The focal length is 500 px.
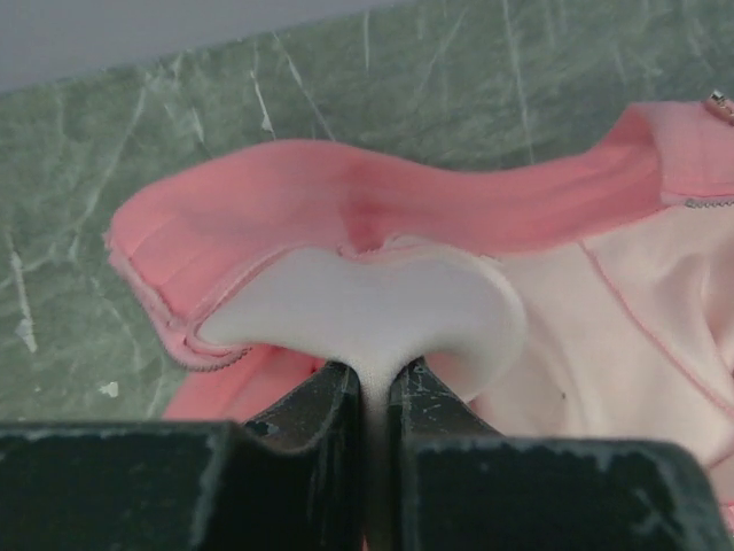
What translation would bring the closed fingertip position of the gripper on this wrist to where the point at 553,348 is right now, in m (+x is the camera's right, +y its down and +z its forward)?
(0.104, 0.024, 0.133)

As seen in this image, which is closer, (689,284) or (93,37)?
(689,284)

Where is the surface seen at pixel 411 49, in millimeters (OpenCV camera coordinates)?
(43, -217, 474)

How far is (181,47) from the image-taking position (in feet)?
1.500

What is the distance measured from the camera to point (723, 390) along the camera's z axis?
0.262 m

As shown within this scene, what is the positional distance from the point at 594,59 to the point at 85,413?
21.97 inches

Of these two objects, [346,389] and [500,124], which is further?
[500,124]

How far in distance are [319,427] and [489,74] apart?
0.469m

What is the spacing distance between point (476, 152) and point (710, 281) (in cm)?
23.6

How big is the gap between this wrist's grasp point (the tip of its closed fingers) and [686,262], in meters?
0.229

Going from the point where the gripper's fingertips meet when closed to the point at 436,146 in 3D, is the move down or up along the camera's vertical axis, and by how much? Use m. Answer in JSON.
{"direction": "up", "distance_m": 0.137}

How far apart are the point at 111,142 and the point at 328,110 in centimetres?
18.7

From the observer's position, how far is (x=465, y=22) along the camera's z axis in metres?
0.484

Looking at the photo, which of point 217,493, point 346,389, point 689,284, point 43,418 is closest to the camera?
point 217,493

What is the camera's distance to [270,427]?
3.09 inches

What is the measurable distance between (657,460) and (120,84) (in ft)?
1.680

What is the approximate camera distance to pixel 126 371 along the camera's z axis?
396mm

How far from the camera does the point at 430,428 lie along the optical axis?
0.251ft

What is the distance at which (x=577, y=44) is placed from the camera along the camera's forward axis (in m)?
0.487

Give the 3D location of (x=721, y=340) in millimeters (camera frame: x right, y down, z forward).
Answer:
(206, 37, 269)

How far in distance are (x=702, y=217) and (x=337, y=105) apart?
312 millimetres

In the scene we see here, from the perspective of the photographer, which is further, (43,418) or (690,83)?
(690,83)

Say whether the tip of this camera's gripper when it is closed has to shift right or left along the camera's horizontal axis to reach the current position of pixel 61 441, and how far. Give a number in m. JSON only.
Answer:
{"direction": "left", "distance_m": 0.027}

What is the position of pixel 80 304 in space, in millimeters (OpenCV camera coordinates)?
(-224, 23, 406)

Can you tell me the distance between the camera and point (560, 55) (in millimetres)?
483

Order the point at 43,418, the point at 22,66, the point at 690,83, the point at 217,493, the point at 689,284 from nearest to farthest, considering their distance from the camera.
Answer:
1. the point at 217,493
2. the point at 689,284
3. the point at 43,418
4. the point at 22,66
5. the point at 690,83

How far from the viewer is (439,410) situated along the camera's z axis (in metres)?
0.085
